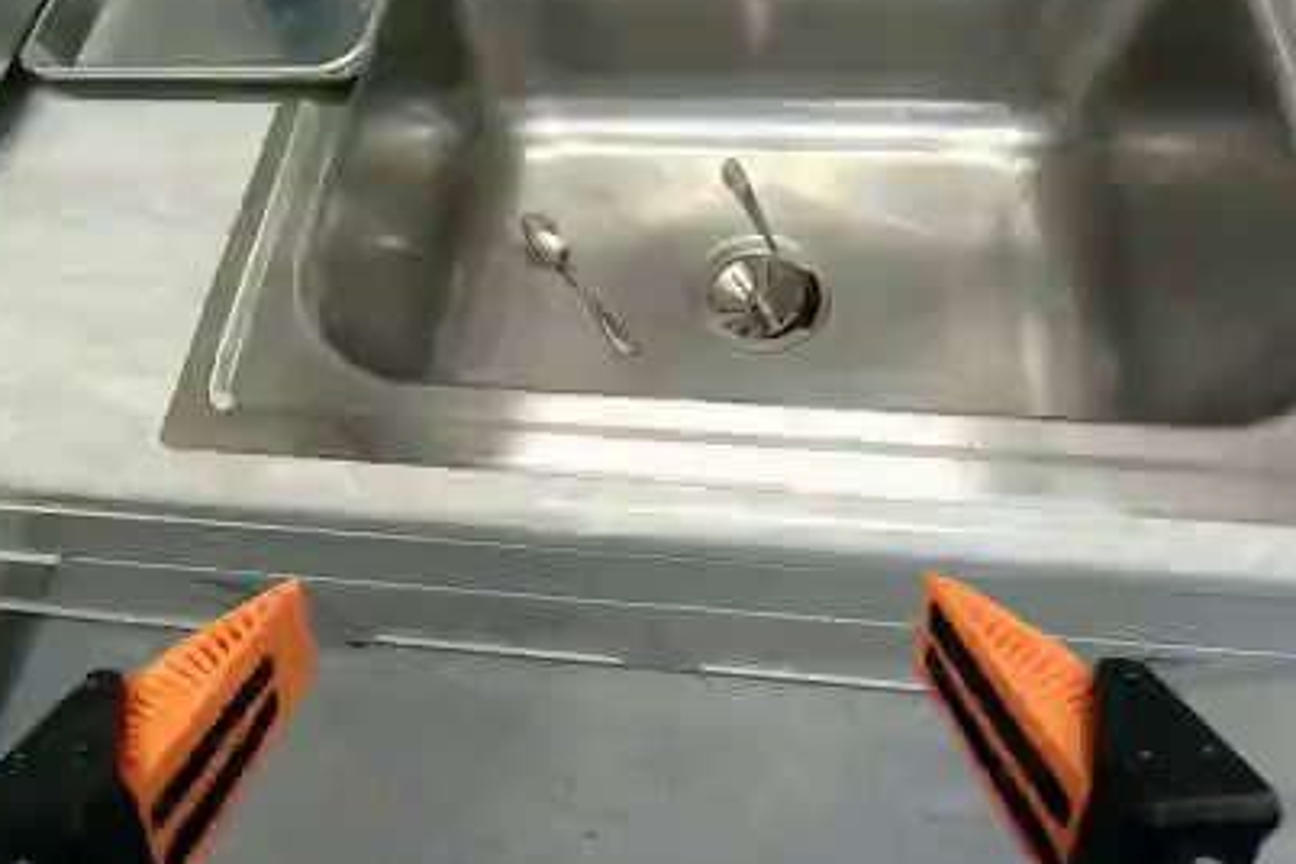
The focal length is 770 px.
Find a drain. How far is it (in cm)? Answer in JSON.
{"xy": [765, 301], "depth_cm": 64.0}
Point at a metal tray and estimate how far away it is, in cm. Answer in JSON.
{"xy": [149, 4], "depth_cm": 52.4}
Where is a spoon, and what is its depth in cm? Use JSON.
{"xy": [546, 243], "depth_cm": 66.1}
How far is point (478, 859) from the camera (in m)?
1.070
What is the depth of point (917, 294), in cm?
62.3
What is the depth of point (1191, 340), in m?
0.456
